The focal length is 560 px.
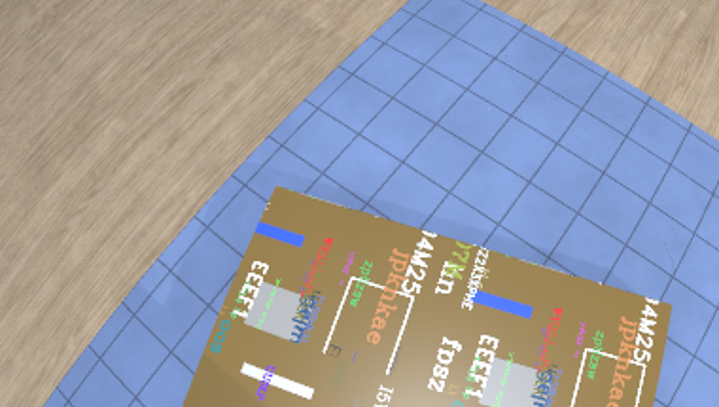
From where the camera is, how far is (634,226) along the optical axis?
0.279 metres

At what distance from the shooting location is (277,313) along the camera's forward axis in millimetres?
260

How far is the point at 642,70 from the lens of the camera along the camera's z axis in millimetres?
1247

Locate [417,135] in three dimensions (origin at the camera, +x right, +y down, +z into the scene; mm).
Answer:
(33, -39, 316)

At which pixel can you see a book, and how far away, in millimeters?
(426, 389), 237 millimeters

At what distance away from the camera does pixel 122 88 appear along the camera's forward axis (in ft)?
4.529

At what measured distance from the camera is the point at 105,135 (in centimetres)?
131.8

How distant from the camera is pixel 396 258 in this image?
0.871 feet

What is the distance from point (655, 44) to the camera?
1.283 meters

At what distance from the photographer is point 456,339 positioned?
0.245 metres
